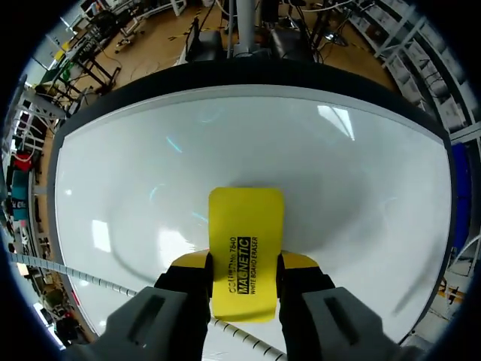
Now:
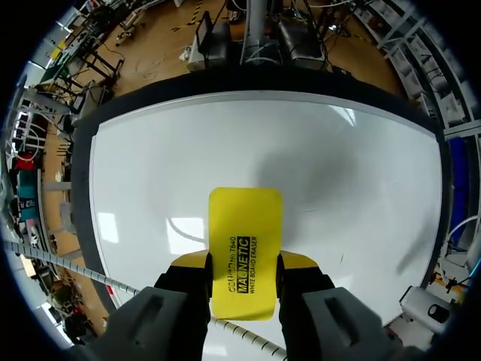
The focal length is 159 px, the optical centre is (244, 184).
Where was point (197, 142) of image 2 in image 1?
[122, 160]
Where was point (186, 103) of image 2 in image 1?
[121, 114]
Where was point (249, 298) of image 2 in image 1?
moved
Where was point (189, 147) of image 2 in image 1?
[116, 166]
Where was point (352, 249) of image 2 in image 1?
hidden
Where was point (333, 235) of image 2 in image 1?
hidden
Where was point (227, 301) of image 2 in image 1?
moved
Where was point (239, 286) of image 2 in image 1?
moved
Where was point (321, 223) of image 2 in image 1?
hidden
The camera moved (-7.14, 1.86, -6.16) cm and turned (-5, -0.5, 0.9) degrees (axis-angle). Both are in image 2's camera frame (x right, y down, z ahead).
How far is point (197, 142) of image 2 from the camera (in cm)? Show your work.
Match in image 1: (122, 160)
Lens distortion: too large to triangulate
Depth by eye: about 19.4 cm
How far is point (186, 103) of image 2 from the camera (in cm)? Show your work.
Match in image 1: (121, 114)
Lens distortion: too large to triangulate
Depth by eye: about 19.5 cm
